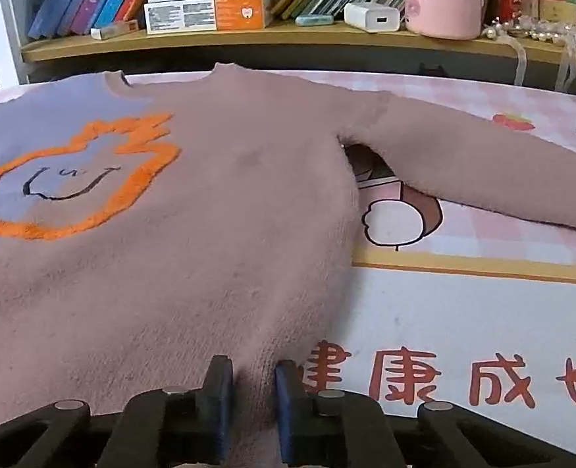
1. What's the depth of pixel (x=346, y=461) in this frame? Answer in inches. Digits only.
2.8
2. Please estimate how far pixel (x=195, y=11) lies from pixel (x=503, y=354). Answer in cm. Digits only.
49.1
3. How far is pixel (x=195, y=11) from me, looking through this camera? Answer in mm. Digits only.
516
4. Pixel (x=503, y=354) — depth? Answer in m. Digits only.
0.176
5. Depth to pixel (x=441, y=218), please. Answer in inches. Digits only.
10.1
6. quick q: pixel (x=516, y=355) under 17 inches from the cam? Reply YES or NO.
YES
